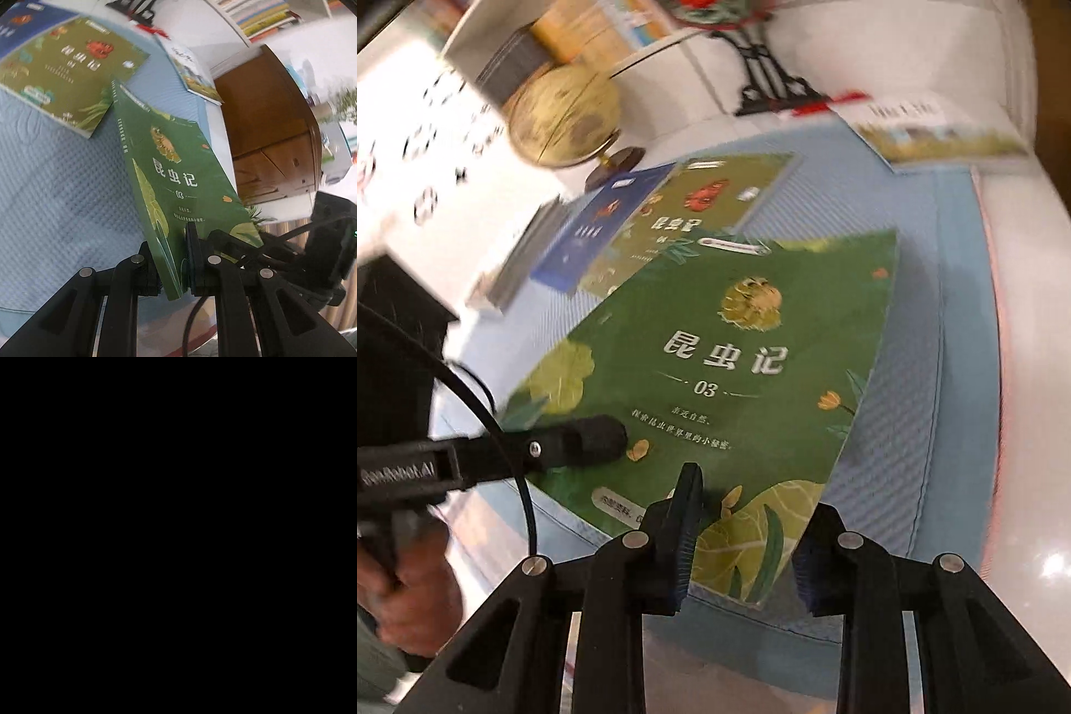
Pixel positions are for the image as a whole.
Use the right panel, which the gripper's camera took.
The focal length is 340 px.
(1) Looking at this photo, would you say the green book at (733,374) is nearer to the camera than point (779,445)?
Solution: no
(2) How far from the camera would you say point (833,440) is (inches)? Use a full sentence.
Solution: Looking through the camera, point (833,440) is about 4.7 in away.
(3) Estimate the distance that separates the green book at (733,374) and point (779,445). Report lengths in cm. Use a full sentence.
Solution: The vector from the green book at (733,374) to point (779,445) has a length of 4.6 cm.
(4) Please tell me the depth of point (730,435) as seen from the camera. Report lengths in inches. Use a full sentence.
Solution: From where the picture was taken, point (730,435) is about 5.4 in away.
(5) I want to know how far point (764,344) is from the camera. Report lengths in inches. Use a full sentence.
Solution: In this image, the depth of point (764,344) is roughly 6.6 in.
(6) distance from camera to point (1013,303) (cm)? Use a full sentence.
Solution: Along the camera's viewing axis, point (1013,303) is 15.5 cm out.
